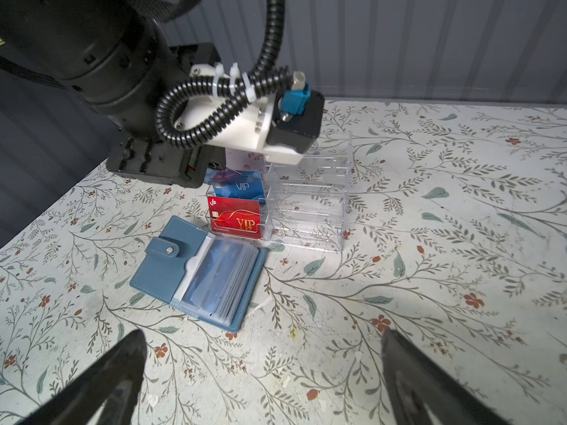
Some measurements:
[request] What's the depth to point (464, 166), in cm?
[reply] 35.4 centimeters.
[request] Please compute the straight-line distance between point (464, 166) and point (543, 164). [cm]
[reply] 8.2 centimeters.
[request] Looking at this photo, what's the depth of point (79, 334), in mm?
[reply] 309 millimeters.
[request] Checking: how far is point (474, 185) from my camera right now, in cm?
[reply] 33.3 centimeters.
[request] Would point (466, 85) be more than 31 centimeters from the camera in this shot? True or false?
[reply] True.
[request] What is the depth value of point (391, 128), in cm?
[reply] 43.3 centimeters.
